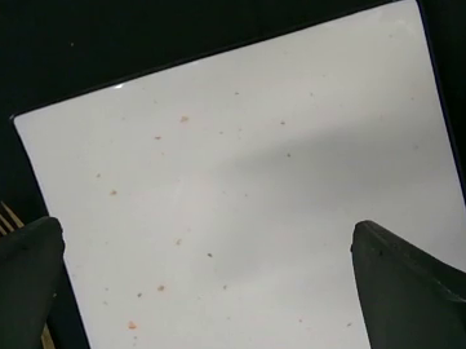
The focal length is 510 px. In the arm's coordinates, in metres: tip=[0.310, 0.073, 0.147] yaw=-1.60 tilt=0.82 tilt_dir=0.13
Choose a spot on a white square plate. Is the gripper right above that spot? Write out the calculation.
White square plate: pixel (208, 184)
Spot straight below the gripper: (253, 189)
Error right in the picture ~ -0.024 m
Error up in the picture ~ 0.002 m
Picture right, in the arm's axes = (cos(yaw), sin(yaw)) = (cos(-1.60), sin(-1.60)) = (-0.029, -1.000)
Picture up, in the arm's axes = (-sin(yaw), cos(yaw)) = (1.000, -0.029)
Move = error right * picture right + error up * picture up = -0.024 * (-0.029, -1.000) + 0.002 * (1.000, -0.029) = (0.003, 0.024) m
Target = tip + move = (0.310, 0.073) + (0.003, 0.024) = (0.313, 0.097) m
Length of the move = sqrt(0.003**2 + 0.024**2) = 0.024 m
Lined up (within 0.02 m)? 0.024 >= 0.02, so no
